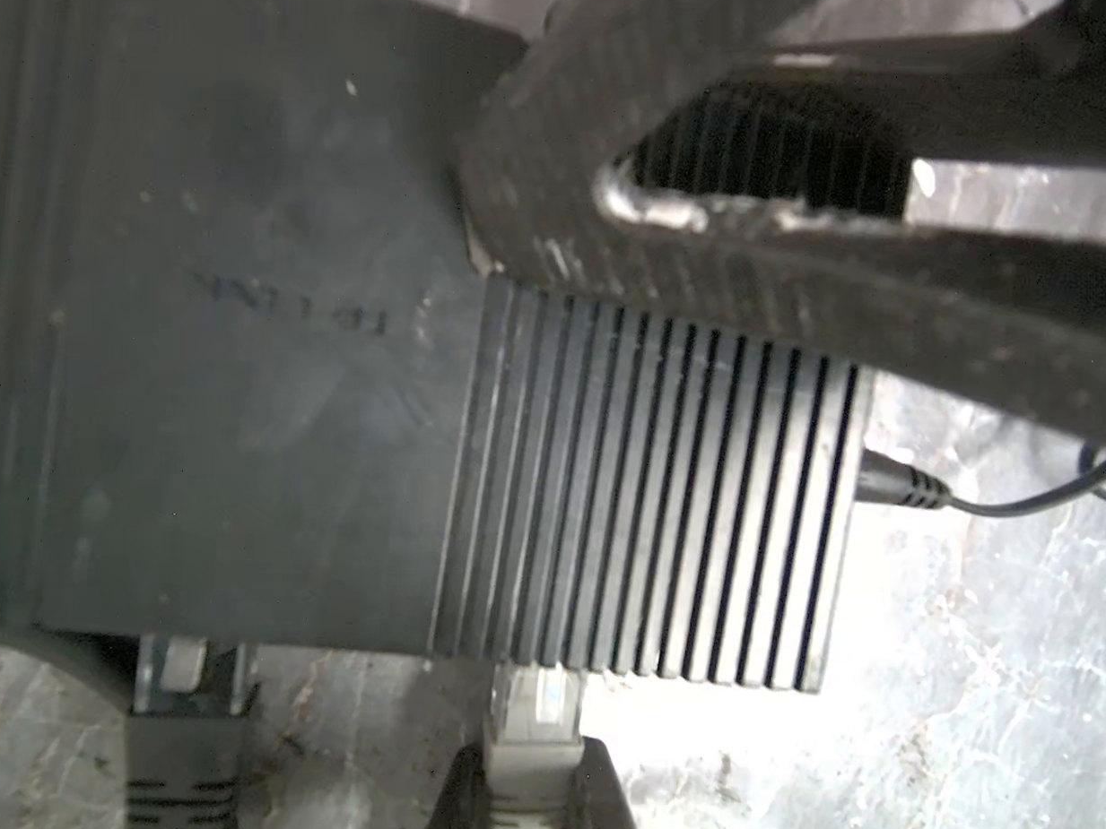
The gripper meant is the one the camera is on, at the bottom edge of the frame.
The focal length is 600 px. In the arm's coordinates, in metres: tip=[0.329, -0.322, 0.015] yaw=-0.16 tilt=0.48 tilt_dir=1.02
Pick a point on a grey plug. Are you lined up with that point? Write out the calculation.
Grey plug: at (525, 795)
Where the gripper would land: (518, 770)
Offset right in the image ≈ -0.003 m
Offset up in the image ≈ 0.008 m (measured parallel to the ground, though from here the point appears below the landing spot)
Image right, in the arm's axes = (cos(yaw), sin(yaw)) = (cos(-0.16), sin(-0.16)) = (0.987, -0.159)
Image up, in the arm's axes = (-sin(yaw), cos(yaw)) = (0.159, 0.987)
Move = offset right × image right + offset up × image up = -0.003 × (0.987, -0.159) + 0.008 × (0.159, 0.987) = (-0.002, 0.008) m
Goal = tip + move = (0.329, -0.322) + (-0.002, 0.008) = (0.327, -0.314) m
Length of the move = √((-0.002)² + 0.008²) = 0.008 m
Lined up (within 0.02 m)? 0.008 < 0.02, so yes
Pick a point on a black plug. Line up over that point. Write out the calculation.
Black plug: at (178, 795)
Where the gripper would land: (518, 770)
Offset right in the image ≈ -0.045 m
Offset up in the image ≈ 0.012 m (measured parallel to the ground, though from here the point appears below the landing spot)
Image right, in the arm's axes = (cos(yaw), sin(yaw)) = (cos(-0.16), sin(-0.16)) = (0.987, -0.159)
Image up, in the arm's axes = (-sin(yaw), cos(yaw)) = (0.159, 0.987)
Move = offset right × image right + offset up × image up = -0.045 × (0.987, -0.159) + 0.012 × (0.159, 0.987) = (-0.043, 0.019) m
Goal = tip + move = (0.329, -0.322) + (-0.043, 0.019) = (0.286, -0.303) m
Length of the move = √((-0.043)² + 0.019²) = 0.047 m
Lined up to begin with (within 0.02 m)? 0.047 ≥ 0.02, so no
